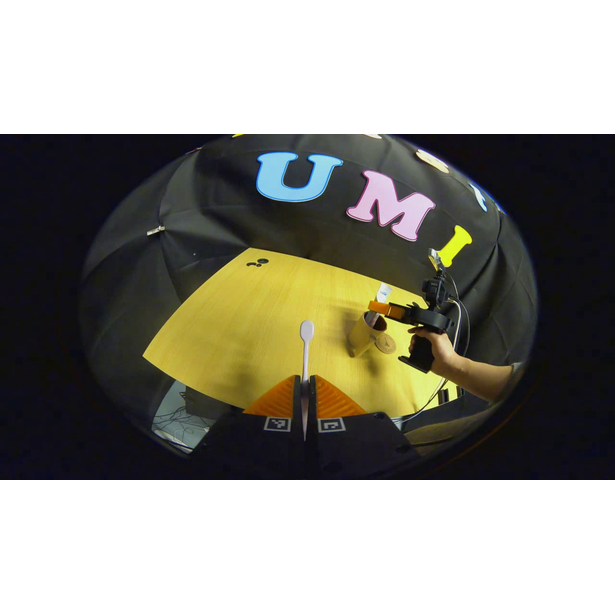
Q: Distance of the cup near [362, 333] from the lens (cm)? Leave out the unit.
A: 37.3
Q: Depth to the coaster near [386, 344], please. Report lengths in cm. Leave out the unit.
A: 44.6
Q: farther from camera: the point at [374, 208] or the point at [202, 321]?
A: point at [374, 208]
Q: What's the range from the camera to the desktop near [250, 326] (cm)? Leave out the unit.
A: 40.1
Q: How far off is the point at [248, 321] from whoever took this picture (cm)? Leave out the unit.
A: 41.2
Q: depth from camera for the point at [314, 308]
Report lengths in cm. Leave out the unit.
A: 50.6
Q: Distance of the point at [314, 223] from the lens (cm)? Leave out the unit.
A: 55.4
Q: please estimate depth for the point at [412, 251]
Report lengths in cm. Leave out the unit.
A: 54.2
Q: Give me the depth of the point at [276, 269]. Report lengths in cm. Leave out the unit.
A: 63.2
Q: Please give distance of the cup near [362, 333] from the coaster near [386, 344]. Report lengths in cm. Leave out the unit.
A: 14.8
